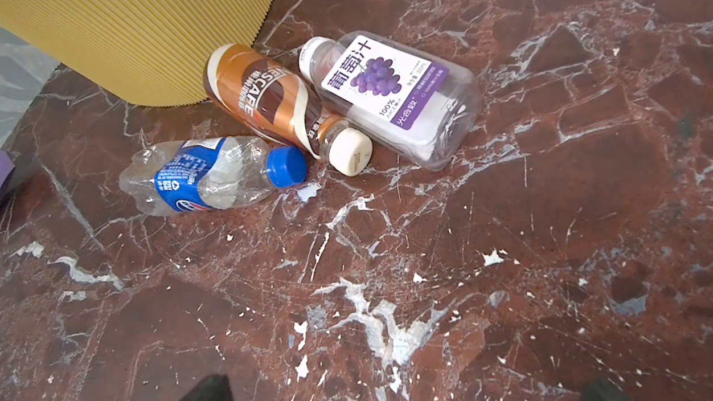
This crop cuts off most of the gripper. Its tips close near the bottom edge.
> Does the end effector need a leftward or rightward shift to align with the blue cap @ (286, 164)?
left
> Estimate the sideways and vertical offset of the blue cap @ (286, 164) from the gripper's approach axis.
84 millimetres left, 41 millimetres down
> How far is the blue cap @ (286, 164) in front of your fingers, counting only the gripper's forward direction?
207 millimetres
